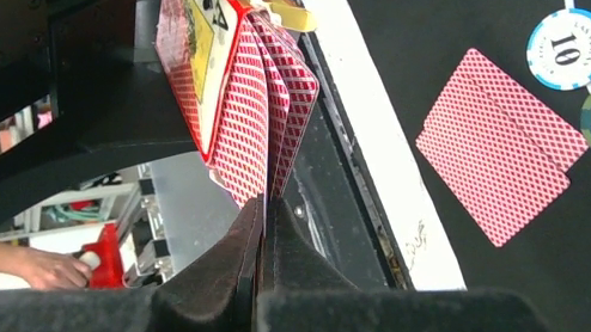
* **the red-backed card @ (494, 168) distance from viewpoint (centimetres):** 27.5
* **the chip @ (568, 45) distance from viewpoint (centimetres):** 23.1
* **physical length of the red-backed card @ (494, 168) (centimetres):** 9.0
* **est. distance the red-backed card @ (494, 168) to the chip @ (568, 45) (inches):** 3.1
